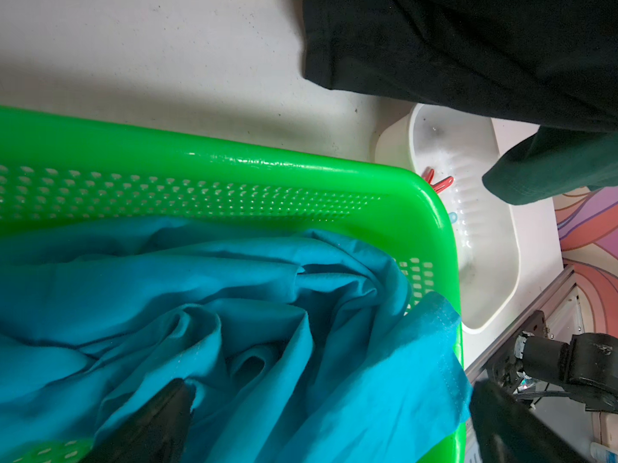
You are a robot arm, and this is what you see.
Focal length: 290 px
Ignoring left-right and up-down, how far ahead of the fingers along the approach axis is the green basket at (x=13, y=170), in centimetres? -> The remaining forward travel before the fingers are even with the green basket at (x=13, y=170) is 4.8 cm.
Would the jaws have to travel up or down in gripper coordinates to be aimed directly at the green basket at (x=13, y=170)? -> In gripper coordinates, the vertical direction toward the green basket at (x=13, y=170) is up.
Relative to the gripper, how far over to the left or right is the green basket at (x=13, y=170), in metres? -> Laterally, the green basket at (x=13, y=170) lies away from the gripper tips by 0.122 m to the left.
